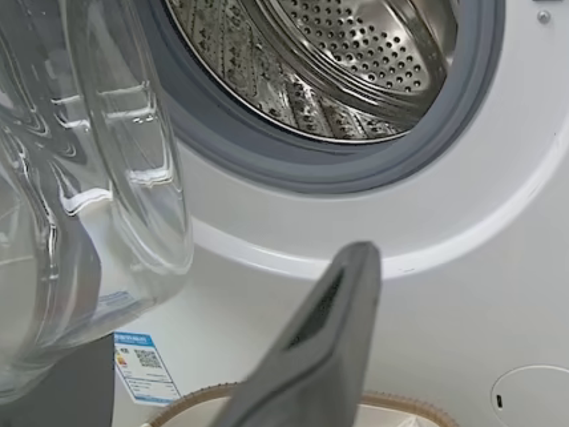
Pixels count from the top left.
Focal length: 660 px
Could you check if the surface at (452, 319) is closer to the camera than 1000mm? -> Yes.
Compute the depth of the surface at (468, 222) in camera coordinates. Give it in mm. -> 537mm.
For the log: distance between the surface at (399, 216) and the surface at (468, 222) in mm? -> 62mm.
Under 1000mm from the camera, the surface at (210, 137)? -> Yes.
